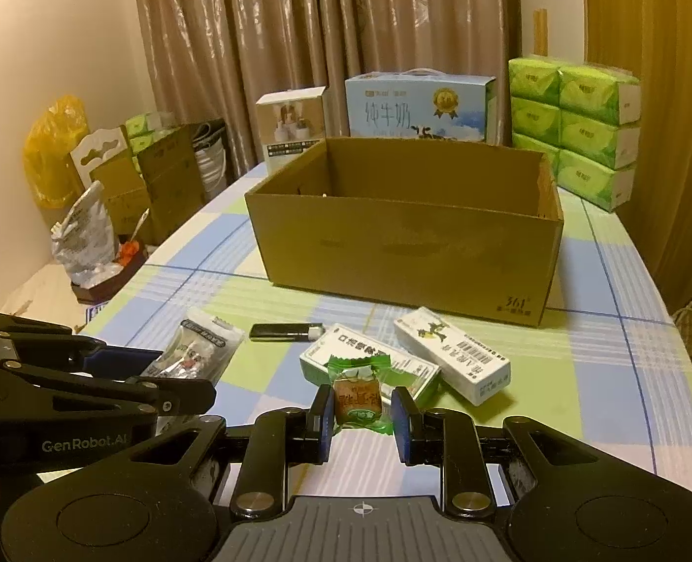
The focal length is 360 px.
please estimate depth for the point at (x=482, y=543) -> Maybe 1.7 in.
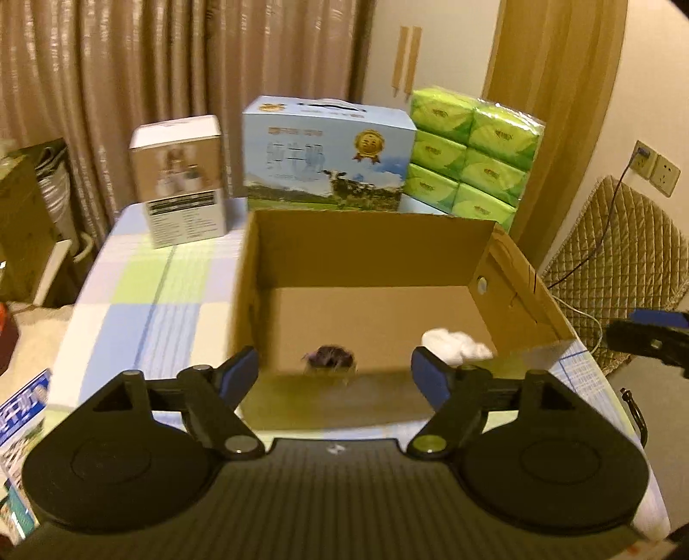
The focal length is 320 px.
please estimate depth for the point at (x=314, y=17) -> Maybe 38.9 in.
